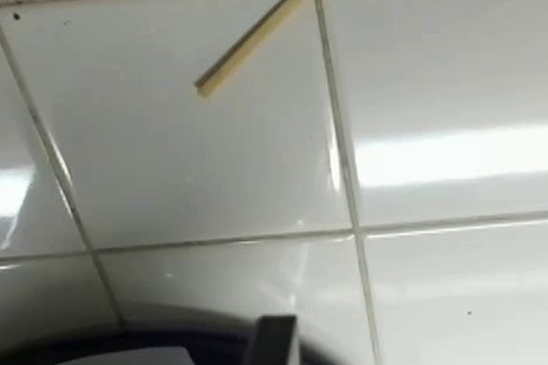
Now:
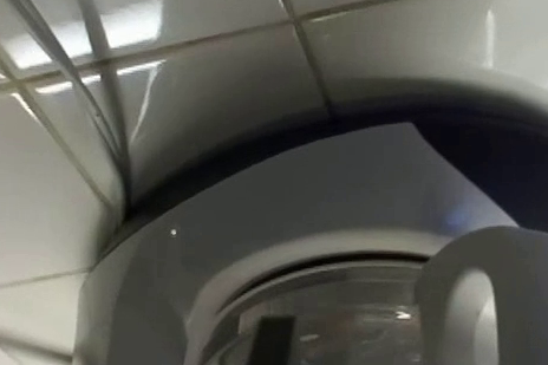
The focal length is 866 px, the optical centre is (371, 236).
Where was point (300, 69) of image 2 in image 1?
[96, 291]
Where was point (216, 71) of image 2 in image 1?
[22, 284]
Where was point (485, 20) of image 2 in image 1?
[256, 271]
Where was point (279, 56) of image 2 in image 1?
[78, 278]
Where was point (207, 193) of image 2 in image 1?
out of view
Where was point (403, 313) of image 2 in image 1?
out of view
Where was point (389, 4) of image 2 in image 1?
[173, 249]
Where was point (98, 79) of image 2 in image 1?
out of view
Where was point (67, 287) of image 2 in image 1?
out of view
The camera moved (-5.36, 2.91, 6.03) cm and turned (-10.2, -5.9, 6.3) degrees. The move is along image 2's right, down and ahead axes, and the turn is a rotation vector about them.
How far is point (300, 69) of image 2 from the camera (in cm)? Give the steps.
Same point in image 1: (96, 291)
Lens distortion: small
With the camera's turn undone = (96, 291) rotated by (10.2, 5.9, -6.3) degrees = (190, 161)
Shift in x = 190 − 300 = -110 px
Pixels from centre = 190 − 371 = -181 px
Depth = (focal length × move right − pixels from centre × move ahead) / shift = (866 × (-5.36) − (-181) × 6.03) / (-110) = (-4641.76 − (-1091.43)) / (-110) = -3550.33 / (-110) = 32.3 cm
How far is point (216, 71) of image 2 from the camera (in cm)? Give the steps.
Same point in image 1: (22, 284)
Lens distortion: small
With the camera's turn undone = (22, 284) rotated by (10.2, 5.9, -6.3) degrees = (120, 163)
Shift in x = 120 − 216 = -96 px
Pixels from centre = 120 − 371 = -251 px
Depth = (focal length × move right − pixels from centre × move ahead) / shift = (866 × (-5.36) − (-251) × 6.03) / (-96) = (-4641.76 − (-1513.53)) / (-96) = -3128.23 / (-96) = 32.6 cm
